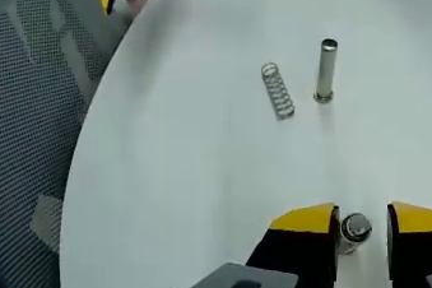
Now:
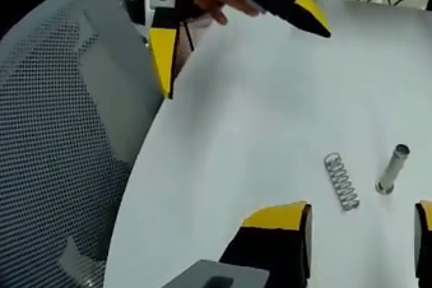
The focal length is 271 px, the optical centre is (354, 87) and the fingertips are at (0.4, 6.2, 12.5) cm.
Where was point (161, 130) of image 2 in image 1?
[117, 67]
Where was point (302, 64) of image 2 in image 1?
out of view
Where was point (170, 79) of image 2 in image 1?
out of view
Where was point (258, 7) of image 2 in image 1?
out of view
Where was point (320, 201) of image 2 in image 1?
[257, 114]
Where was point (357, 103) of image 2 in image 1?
[302, 23]
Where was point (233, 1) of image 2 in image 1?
out of view
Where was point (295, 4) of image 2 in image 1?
out of view
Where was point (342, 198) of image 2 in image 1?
[278, 107]
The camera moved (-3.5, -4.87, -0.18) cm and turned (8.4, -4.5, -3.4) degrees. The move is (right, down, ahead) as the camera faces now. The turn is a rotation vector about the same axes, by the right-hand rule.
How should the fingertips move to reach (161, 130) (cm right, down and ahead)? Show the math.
In image 1: (117, 67)
Lens distortion: too large to triangulate
Depth: about 22.8 cm
Right of the camera: about -20.3 cm
Down from the camera: about 4.5 cm
Offset = (right, down, depth) - fingertips = (-20.3, 4.5, 22.8) - (0.4, 6.2, 12.5) = (-20.7, -1.7, 10.3) cm
Between the fingers? no
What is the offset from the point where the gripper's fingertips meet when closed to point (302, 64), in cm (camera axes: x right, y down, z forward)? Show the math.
In image 1: out of view, so can't triangulate
Depth: about 34.8 cm
Right of the camera = (x - centre x) * depth / focal length = (302 - 354) * 34.8 / 271 = -6.7 cm
Down from the camera = (y - centre y) * depth / focal length = (64 - 87) * 34.8 / 271 = -3.0 cm
Offset = (right, down, depth) - fingertips = (-6.7, -3.0, 34.8) - (0.4, 6.2, 12.5) = (-7.1, -9.2, 22.3) cm
Between the fingers? no
